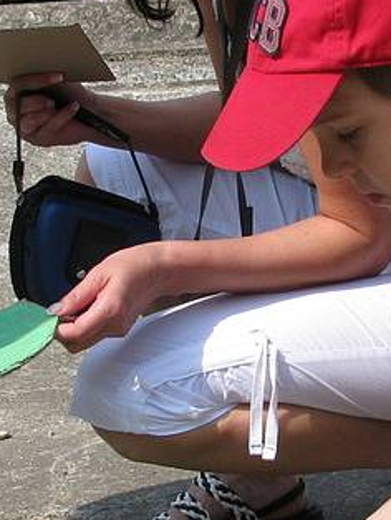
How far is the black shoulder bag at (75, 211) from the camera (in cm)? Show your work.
Opposite edges: (18, 134), (19, 301)
True size ≈ 25.6 cm
Size in the image = √((19 - 18)² + (301 - 134)²) = 167 px
Focal length ≈ 1430 px
Distance = focal length × true size / size in the image = 1430 × 25.6 / 167 = 219.2 cm
